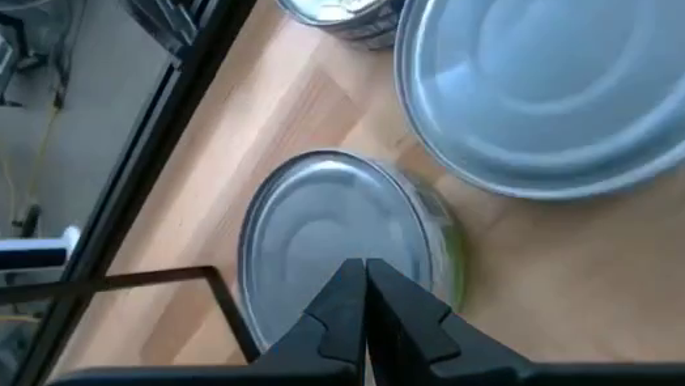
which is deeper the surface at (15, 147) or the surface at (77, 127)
the surface at (15, 147)
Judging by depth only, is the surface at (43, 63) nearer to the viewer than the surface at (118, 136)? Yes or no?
no
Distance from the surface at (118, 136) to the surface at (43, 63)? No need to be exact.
approx. 1.2 m
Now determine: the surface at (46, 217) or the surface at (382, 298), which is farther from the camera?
the surface at (46, 217)
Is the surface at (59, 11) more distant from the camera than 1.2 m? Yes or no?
yes
